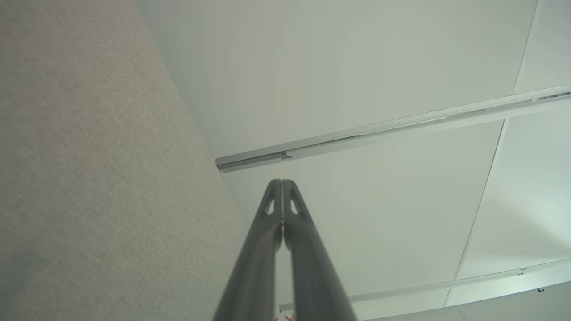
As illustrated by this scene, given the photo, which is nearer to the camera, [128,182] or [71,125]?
[71,125]

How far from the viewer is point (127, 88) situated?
22.5 cm

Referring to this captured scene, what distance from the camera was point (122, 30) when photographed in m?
0.235

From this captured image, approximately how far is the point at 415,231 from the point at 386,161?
365 mm

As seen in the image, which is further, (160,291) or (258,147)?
(258,147)

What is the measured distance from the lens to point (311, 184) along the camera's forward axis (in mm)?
772

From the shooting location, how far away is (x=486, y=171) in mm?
693

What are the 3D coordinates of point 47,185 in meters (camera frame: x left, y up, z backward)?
(0.152, -0.020, -0.134)

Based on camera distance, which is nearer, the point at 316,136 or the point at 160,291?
the point at 160,291

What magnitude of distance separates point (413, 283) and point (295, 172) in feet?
2.846

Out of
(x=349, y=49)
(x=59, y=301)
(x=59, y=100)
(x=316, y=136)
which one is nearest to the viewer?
(x=59, y=301)

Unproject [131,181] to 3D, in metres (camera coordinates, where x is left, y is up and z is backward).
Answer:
(0.142, -0.025, -0.202)

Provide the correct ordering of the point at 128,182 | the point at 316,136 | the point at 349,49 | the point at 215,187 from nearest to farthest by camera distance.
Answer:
1. the point at 128,182
2. the point at 215,187
3. the point at 349,49
4. the point at 316,136

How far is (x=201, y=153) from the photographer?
36.2 cm

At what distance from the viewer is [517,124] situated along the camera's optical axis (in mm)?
620

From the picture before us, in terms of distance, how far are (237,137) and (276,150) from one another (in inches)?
5.12

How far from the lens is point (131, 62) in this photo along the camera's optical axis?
0.240 meters

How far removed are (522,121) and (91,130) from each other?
0.959m

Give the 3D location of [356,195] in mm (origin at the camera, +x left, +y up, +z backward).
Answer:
(-254, -143, -789)

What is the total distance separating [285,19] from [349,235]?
790mm

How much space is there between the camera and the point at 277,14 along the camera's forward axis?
504 millimetres

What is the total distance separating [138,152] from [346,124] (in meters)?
0.555

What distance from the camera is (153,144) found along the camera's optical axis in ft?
0.802
